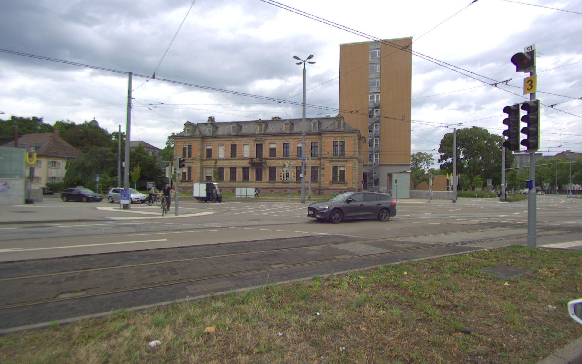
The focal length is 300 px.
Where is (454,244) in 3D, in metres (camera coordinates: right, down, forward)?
(4.34, 1.56, 8.01)

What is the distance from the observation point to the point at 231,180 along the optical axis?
56.7m

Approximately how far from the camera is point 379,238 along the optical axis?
30.0 ft

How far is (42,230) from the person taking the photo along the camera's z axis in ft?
31.9

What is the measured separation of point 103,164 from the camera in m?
59.3

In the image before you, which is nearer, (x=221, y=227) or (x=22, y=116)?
(x=221, y=227)

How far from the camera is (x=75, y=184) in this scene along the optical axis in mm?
58230

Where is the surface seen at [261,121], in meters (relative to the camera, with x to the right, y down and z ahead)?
(-5.86, -11.11, 55.44)

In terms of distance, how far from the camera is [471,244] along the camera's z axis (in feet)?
26.4

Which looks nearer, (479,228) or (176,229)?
(176,229)

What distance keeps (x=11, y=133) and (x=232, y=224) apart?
8786cm

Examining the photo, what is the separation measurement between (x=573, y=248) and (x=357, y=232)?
5.27 metres

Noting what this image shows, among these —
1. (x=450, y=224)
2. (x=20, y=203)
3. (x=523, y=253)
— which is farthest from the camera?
(x=20, y=203)

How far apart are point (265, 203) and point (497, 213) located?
16.5 meters

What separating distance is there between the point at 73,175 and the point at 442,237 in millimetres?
66861

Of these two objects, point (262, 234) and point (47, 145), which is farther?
point (47, 145)

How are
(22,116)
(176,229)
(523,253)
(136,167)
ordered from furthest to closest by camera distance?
(22,116) → (136,167) → (176,229) → (523,253)

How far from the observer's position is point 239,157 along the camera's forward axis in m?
56.2

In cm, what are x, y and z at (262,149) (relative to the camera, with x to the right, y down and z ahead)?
(-561, -616, 5517)

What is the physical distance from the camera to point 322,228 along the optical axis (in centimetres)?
1082

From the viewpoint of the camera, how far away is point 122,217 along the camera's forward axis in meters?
14.6

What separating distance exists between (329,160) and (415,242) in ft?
143

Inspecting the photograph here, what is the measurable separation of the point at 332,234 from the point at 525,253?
4.80 meters
